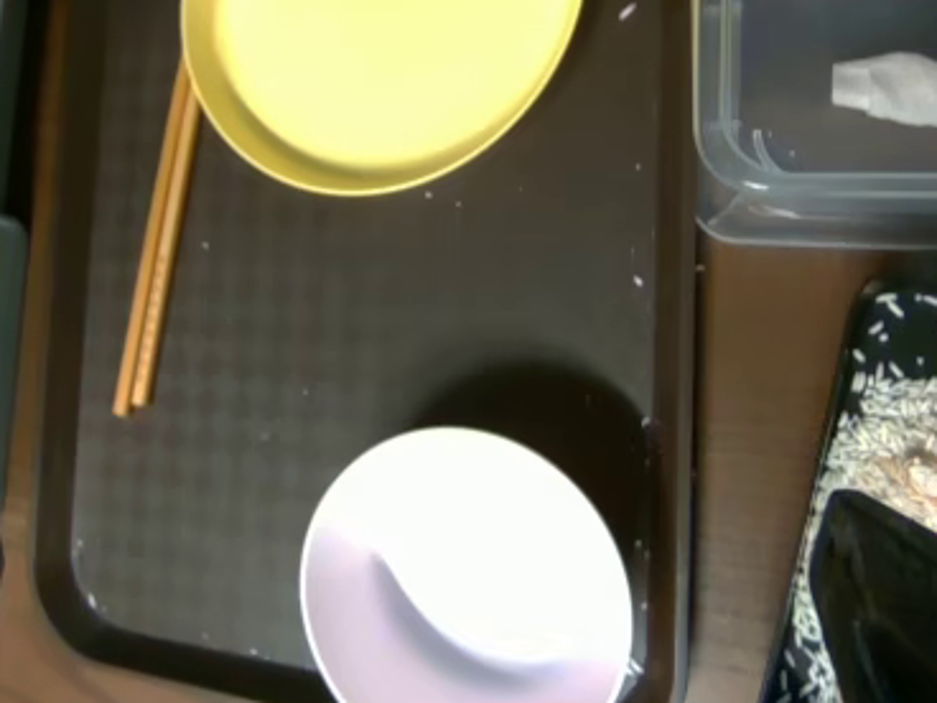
side offset from the jaws to the wooden chopstick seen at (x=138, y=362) (m; count left as positive): 0.124
gripper-frame in-plane TCP move to the white bowl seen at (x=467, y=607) (m; count left and up as positive): (-0.027, -0.187)
the white bowl depth along approach from the jaw tips (m): 0.165
the wooden chopstick forward separation from the jaw tips along the approach axis (m): 0.264
